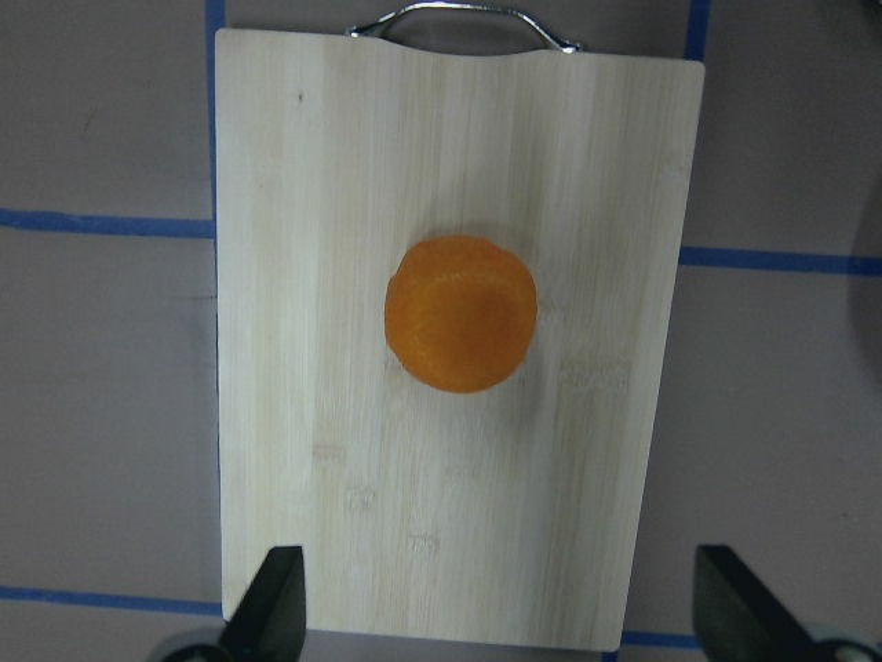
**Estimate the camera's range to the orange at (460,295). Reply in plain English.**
I'd say 256 mm.

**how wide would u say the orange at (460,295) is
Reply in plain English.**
Around 63 mm, I'd say.

